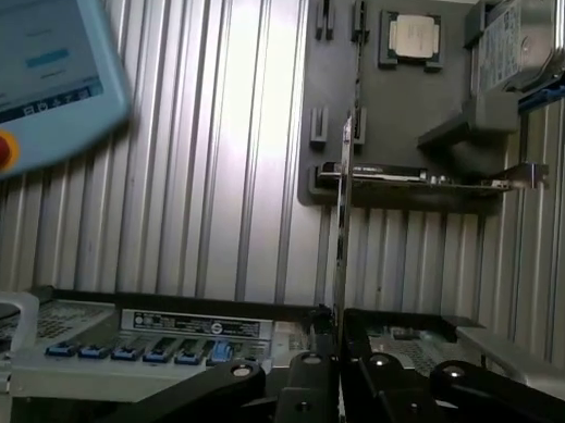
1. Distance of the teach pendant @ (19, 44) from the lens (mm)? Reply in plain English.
The depth is 392 millimetres.
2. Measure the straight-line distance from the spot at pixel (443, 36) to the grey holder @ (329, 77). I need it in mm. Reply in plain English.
Approximately 120 millimetres.
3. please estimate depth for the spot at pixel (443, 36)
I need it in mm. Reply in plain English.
The spot at pixel (443, 36) sits about 411 millimetres away.
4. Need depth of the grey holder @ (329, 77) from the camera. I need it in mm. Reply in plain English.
Roughly 417 millimetres from the viewpoint.
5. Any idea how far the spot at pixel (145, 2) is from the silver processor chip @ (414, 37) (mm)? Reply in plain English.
272 millimetres or so.
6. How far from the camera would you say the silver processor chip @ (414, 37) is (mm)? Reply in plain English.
It's 406 millimetres away.
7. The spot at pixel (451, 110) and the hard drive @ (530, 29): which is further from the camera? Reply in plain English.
The farther one is the spot at pixel (451, 110).
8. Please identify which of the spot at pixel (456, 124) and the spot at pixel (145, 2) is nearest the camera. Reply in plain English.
The spot at pixel (456, 124), it seems.
